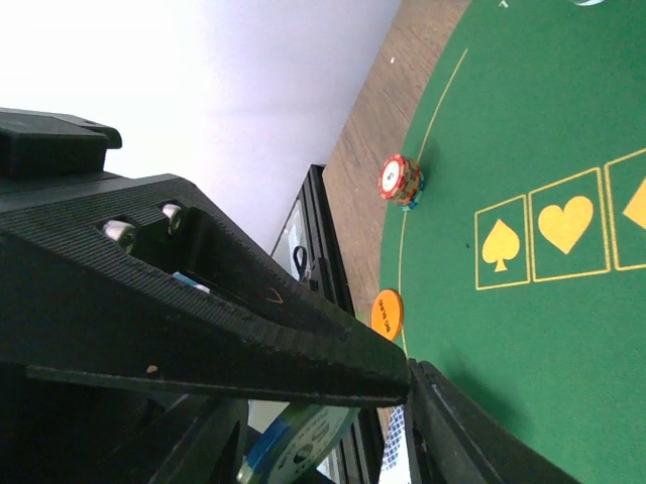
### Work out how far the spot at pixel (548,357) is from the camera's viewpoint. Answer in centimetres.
20.9 centimetres

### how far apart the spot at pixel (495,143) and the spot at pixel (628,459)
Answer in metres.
0.195 metres

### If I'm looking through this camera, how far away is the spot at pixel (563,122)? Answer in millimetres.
226 millimetres

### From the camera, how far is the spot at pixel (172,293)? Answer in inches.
2.4 inches

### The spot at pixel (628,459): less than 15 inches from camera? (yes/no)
yes

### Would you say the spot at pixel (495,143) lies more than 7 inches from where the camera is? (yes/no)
yes

